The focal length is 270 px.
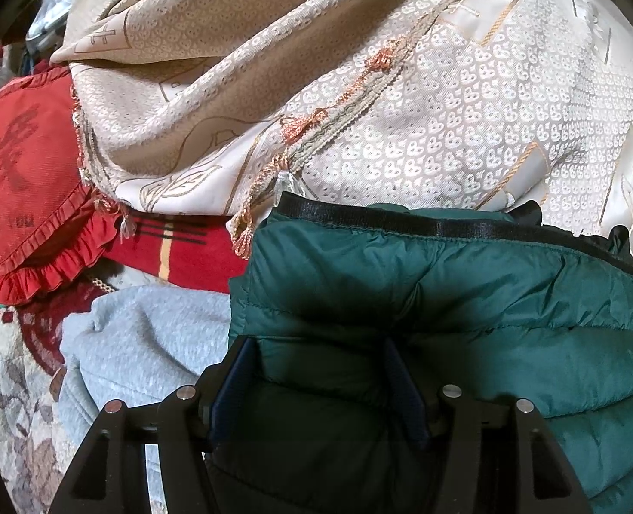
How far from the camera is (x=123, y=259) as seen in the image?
0.771ft

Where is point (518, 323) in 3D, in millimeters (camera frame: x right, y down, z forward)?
(86, 27, 86)

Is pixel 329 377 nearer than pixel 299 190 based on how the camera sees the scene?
Yes

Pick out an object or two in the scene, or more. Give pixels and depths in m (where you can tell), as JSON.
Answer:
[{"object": "green puffer jacket", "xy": [471, 293], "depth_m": 0.093}, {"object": "red frilled cushion", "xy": [24, 172]}, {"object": "grey sweatshirt", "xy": [147, 336], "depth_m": 0.157}, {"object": "red striped blanket", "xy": [177, 254], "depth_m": 0.231}, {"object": "cream patterned cloth", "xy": [449, 112], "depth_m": 0.142}]

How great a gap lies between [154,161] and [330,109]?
169 mm

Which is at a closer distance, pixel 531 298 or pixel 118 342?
pixel 531 298

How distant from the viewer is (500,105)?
120 millimetres

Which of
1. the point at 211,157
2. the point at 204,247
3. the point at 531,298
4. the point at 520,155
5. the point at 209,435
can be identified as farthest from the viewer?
the point at 204,247

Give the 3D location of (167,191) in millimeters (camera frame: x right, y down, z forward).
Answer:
(-120, -54, 184)

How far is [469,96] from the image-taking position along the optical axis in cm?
13.0

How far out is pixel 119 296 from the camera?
7.41 inches

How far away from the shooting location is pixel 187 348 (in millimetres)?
160

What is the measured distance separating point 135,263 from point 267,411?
0.236 meters

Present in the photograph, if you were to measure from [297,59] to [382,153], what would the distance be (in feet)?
0.336

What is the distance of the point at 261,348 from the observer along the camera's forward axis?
0.106 metres

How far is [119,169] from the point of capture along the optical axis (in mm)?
201

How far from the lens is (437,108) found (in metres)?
0.146

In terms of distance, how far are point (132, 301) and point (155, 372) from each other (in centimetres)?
8.0
